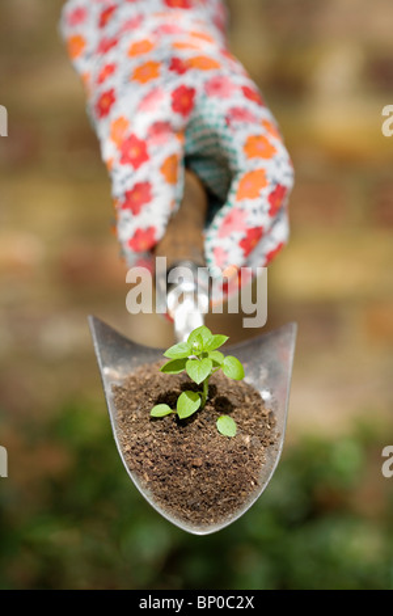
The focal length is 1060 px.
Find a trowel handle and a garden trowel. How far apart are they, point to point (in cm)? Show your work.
Trowel handle: pixel (185, 262), depth ≈ 46.8 cm
Garden trowel: pixel (186, 319), depth ≈ 45.0 cm
Offset in the image plane ≈ 2.5 cm
Depth offset = 46.8 - 45.0 = 1.8 cm
Straight-line distance = √(offset in the image plane² + depth offset²) = √(2.5² + 1.8²) = 3.1 cm
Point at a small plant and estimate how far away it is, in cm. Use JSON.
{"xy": [199, 374], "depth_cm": 41.4}
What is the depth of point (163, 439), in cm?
41.3
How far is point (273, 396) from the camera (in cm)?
44.8
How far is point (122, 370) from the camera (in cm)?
46.3
